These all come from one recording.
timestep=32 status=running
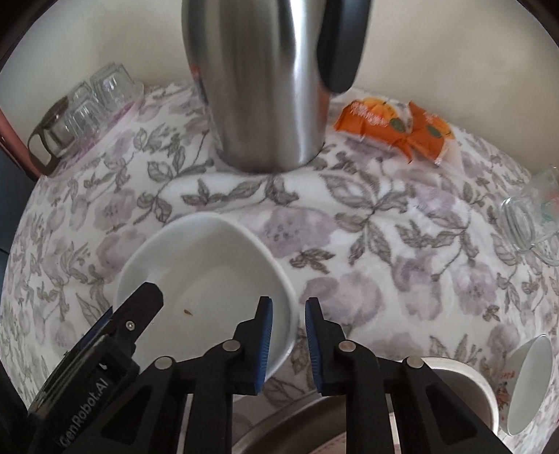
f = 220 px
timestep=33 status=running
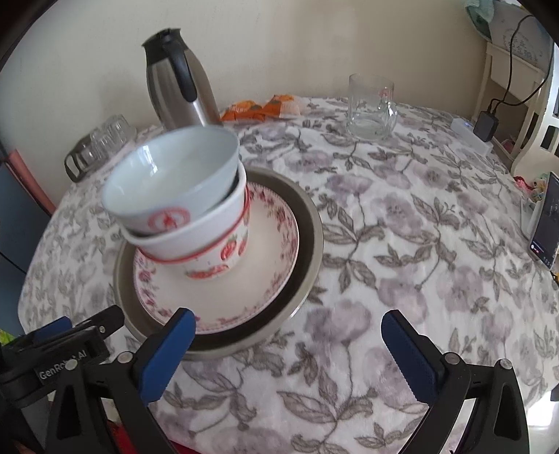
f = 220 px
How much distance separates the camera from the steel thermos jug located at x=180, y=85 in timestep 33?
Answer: approximately 11.6 inches
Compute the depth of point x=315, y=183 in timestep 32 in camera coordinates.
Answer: approximately 8.1 inches
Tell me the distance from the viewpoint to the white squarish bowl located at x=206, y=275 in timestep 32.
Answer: approximately 7.1 inches
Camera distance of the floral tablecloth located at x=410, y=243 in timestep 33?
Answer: approximately 9.4 inches
